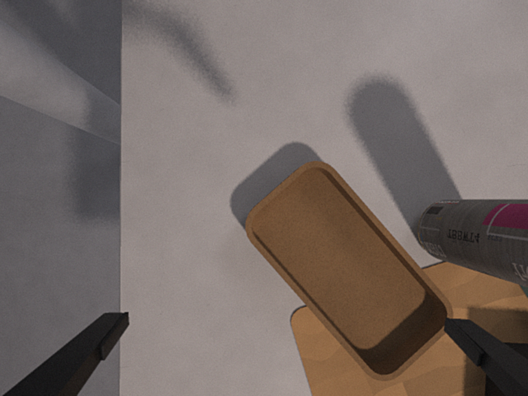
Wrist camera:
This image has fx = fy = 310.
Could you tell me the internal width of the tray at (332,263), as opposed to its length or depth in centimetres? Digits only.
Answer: 7.8
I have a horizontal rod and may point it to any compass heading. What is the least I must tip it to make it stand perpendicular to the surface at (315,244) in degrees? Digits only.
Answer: 90
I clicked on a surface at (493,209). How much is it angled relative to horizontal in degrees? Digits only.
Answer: 90
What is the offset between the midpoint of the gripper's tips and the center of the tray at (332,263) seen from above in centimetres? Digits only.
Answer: 6.7
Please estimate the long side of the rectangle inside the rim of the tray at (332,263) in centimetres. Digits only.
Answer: 16.6
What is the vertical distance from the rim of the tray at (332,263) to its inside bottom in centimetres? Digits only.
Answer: 1.8
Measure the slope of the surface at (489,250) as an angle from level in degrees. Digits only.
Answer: 90
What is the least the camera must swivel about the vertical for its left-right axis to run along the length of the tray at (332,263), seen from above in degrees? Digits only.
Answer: 49
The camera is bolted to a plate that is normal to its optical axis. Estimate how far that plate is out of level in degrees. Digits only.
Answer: 2
